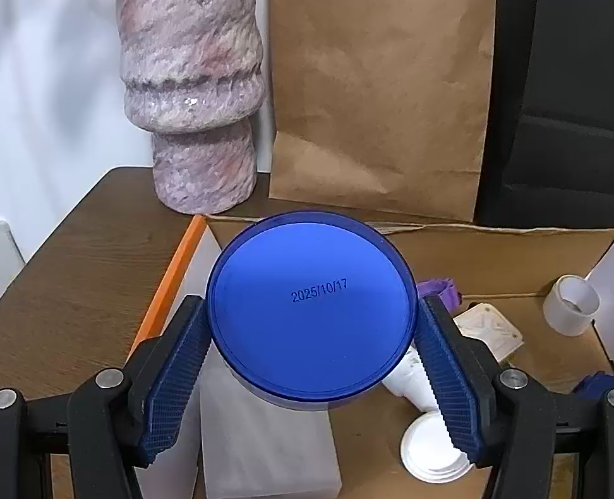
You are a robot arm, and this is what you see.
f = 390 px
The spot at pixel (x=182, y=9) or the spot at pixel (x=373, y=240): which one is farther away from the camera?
the spot at pixel (x=182, y=9)
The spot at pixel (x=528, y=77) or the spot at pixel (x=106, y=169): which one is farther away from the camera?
the spot at pixel (x=106, y=169)
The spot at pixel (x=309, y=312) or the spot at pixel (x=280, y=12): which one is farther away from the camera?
the spot at pixel (x=280, y=12)
